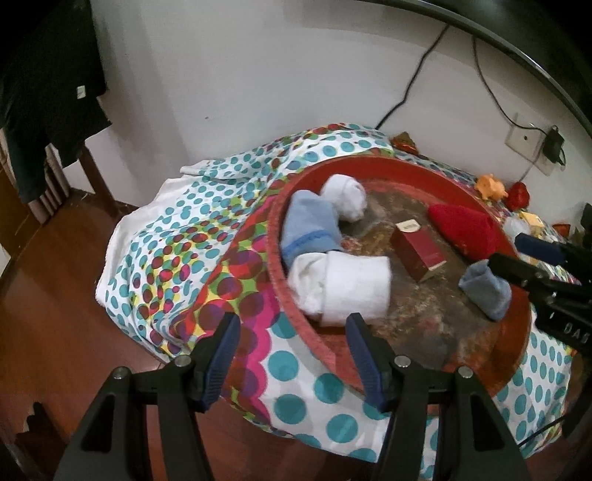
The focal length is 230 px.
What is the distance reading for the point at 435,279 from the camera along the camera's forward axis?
0.21 metres

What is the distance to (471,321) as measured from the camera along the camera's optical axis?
0.577 ft

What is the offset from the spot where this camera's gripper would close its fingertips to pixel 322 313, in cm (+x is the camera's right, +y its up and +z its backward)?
(2.2, -0.5, -2.4)

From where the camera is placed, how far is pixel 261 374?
155mm

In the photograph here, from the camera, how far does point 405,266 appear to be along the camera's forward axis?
0.22 meters

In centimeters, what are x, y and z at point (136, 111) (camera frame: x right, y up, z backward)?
(-55.1, 51.0, -54.0)

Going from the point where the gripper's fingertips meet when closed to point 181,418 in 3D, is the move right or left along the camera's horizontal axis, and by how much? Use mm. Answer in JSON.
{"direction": "left", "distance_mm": 32}

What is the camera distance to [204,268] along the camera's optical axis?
304 mm

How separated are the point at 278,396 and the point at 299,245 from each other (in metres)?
0.12

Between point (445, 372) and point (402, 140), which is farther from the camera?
point (402, 140)

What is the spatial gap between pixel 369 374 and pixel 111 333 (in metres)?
1.08

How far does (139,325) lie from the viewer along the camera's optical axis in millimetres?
310

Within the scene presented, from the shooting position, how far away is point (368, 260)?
156 millimetres

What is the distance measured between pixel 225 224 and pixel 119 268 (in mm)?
239

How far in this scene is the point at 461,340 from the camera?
165 mm

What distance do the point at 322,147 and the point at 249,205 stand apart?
0.17 m

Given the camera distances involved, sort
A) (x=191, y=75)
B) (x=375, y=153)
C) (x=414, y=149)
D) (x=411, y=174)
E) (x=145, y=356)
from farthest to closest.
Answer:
(x=145, y=356) > (x=191, y=75) > (x=414, y=149) > (x=375, y=153) > (x=411, y=174)

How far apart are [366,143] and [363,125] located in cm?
10.1

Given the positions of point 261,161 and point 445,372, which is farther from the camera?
point 261,161

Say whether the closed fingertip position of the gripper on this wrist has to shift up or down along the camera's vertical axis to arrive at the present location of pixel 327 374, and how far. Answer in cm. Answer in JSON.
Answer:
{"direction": "down", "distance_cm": 5.5}

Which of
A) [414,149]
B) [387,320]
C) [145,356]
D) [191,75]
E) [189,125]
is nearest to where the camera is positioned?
[387,320]

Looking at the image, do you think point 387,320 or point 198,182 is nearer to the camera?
point 387,320

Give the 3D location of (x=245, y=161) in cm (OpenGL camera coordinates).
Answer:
(-11.9, 23.8, -53.3)

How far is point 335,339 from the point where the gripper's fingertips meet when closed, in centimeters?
6.3

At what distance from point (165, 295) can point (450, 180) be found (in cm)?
46.3

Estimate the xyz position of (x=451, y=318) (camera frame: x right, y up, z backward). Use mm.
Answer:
(160, -63, -181)

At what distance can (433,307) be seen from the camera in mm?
189
